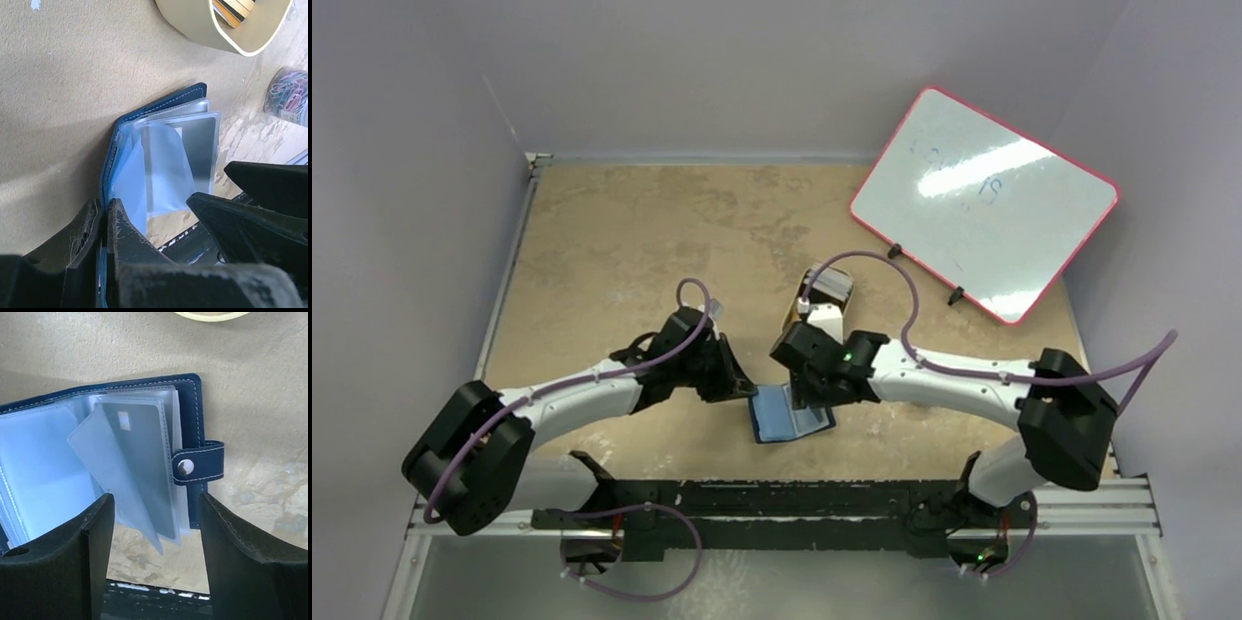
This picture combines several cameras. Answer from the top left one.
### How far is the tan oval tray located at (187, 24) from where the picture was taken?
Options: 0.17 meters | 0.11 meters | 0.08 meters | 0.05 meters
0.17 meters

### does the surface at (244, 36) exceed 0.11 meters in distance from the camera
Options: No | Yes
Yes

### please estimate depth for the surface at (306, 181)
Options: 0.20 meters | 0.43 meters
0.20 meters

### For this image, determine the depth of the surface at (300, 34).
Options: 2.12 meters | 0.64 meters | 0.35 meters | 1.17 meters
0.35 meters

